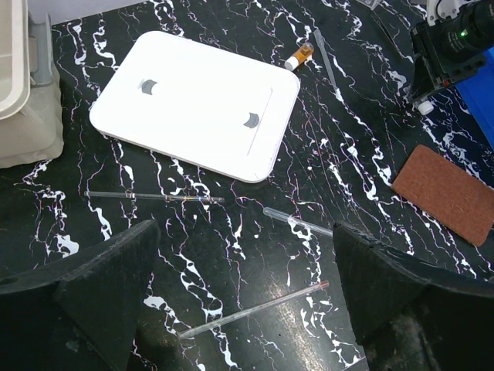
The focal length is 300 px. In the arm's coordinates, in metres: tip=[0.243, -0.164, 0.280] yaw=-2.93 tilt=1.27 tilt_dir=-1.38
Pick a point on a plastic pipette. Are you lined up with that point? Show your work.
Plastic pipette: at (191, 332)
Spot straight below the gripper: (232, 284)
Error right in the image ≈ -0.050 m
Error up in the image ≈ -0.059 m
Image right, in the arm's axes = (cos(yaw), sin(yaw)) = (cos(-2.93), sin(-2.93)) = (-0.978, -0.210)
Image up, in the arm's axes = (-sin(yaw), cos(yaw)) = (0.210, -0.978)
Move = error right × image right + error up × image up = -0.050 × (-0.978, -0.210) + (-0.059) × (0.210, -0.978) = (0.037, 0.068) m
Target = tip + move = (0.243, -0.164) + (0.037, 0.068) = (0.280, -0.096) m
Distance to move = √(0.037² + 0.068²) = 0.077 m
Lined up (within 0.02 m)? 0.077 ≥ 0.02, so no
